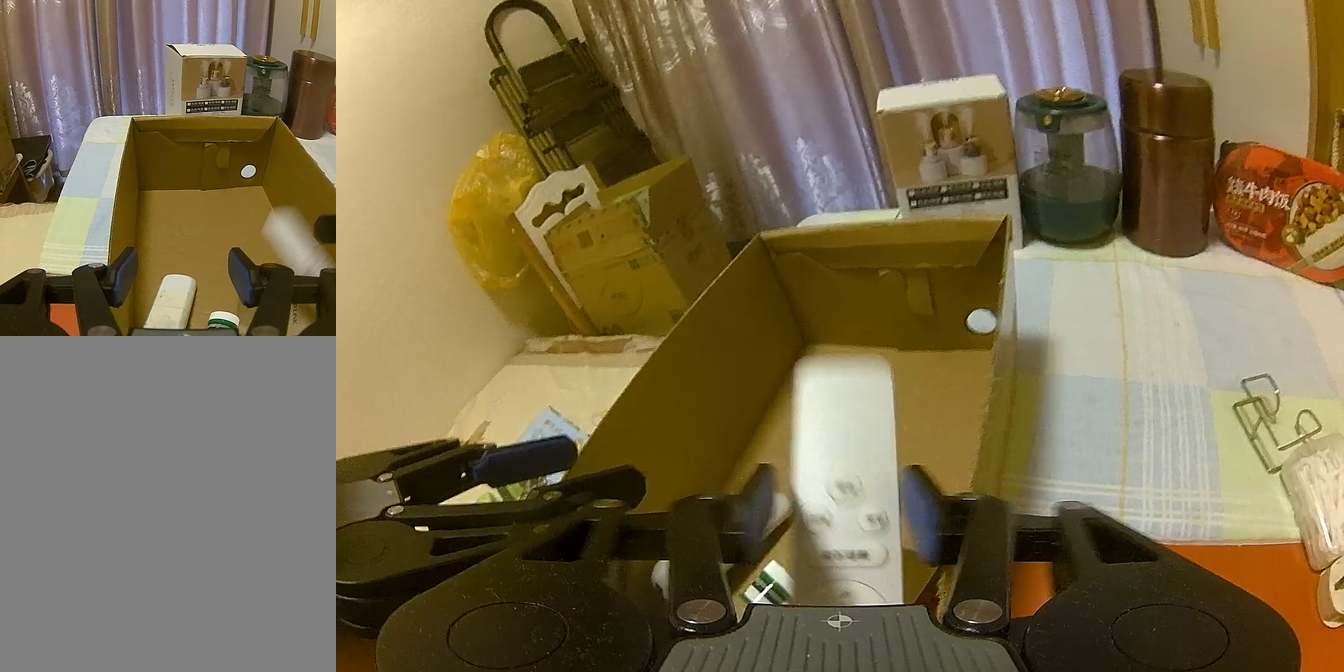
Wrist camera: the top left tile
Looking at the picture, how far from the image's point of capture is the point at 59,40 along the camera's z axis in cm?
129.4

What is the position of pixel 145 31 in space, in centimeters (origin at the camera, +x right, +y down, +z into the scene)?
(-12.0, -69.7, 130.6)

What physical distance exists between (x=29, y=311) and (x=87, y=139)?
0.56 metres

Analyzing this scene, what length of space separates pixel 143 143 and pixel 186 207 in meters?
0.12

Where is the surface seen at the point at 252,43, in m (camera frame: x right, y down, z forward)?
(0.445, -0.680, 1.358)

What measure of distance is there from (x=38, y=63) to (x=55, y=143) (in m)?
0.50

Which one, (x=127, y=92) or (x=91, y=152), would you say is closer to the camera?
(x=91, y=152)

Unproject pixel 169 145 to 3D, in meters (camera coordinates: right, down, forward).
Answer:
(0.002, -0.032, 0.404)

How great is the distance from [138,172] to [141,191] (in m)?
0.04

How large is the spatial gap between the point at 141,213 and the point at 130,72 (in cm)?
115.9

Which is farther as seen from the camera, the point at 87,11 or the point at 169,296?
the point at 87,11

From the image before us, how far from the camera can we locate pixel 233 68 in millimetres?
505

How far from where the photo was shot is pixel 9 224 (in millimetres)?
752

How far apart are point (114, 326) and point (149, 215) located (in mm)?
344

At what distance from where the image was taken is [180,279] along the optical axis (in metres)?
0.29

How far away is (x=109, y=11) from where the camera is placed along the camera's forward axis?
1173 millimetres

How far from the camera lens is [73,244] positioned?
0.36 m

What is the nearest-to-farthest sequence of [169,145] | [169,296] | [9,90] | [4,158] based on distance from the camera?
[169,296] → [169,145] → [4,158] → [9,90]

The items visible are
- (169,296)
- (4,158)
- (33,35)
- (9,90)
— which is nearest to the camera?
(169,296)

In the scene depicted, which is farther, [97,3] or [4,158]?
[97,3]

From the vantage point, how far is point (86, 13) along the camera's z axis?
121.1cm

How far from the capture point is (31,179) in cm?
131.6

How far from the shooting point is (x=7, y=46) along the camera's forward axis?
125.8 centimetres
